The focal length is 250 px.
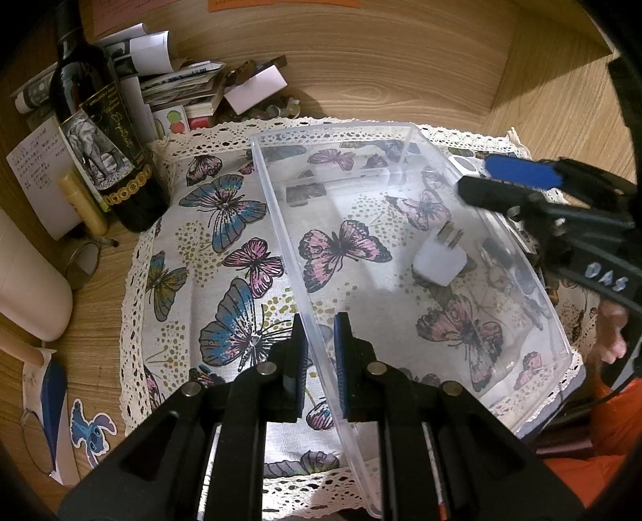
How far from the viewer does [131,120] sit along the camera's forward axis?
15.3 centimetres

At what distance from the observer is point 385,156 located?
23.7 centimetres

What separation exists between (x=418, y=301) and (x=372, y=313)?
0.136ft

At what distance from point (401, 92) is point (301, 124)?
0.21 metres

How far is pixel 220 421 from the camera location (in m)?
0.06

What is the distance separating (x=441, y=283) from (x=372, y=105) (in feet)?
1.06

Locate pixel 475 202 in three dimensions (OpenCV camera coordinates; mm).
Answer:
(85, -32, 115)

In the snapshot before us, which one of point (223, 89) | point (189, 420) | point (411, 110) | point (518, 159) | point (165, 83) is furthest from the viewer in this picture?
point (411, 110)

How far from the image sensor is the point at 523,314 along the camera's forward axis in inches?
7.23

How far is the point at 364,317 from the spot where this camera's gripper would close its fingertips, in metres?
0.06

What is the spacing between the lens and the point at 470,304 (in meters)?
0.19

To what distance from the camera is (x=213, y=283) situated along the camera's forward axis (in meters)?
0.19

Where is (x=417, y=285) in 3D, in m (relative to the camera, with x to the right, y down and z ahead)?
(0.081, 0.022, 0.197)

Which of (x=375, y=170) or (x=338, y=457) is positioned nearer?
(x=338, y=457)

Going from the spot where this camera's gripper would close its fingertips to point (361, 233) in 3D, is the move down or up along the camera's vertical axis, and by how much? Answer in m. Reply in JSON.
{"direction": "up", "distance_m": 0.058}

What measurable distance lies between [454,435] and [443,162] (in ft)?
0.67

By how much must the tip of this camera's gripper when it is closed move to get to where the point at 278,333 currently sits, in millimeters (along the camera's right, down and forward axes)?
(-30, 18, 37)

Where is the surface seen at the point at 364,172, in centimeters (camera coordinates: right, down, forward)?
(4.7, -9.4, 25.5)

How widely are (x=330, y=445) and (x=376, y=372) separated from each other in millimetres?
99

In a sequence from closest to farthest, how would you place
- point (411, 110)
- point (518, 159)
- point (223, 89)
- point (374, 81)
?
point (518, 159), point (223, 89), point (374, 81), point (411, 110)

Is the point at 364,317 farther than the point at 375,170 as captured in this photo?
No

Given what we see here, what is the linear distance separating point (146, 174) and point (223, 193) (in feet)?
0.29

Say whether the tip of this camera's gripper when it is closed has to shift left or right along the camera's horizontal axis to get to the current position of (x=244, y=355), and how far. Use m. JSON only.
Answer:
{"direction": "left", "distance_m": 0.054}

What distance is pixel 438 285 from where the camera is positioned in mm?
198

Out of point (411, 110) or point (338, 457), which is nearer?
point (338, 457)

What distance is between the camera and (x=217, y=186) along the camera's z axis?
0.24 meters

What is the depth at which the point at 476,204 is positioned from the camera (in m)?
0.12
